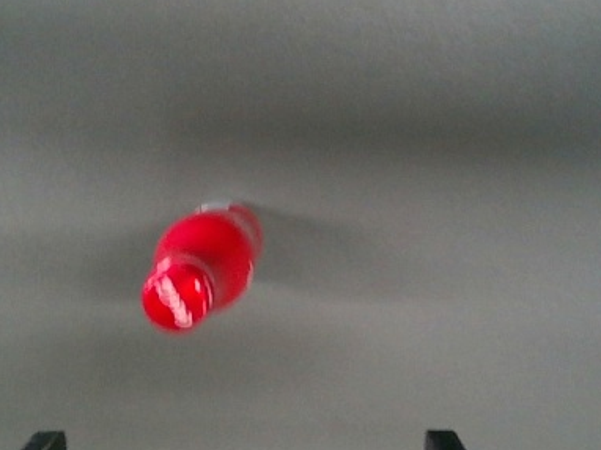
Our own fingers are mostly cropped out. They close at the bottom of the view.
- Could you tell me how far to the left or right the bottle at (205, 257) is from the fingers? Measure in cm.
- Left: 2.4cm.
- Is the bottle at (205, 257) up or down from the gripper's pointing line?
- Up.
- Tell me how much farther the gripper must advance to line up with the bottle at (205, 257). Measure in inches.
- 5.1in.
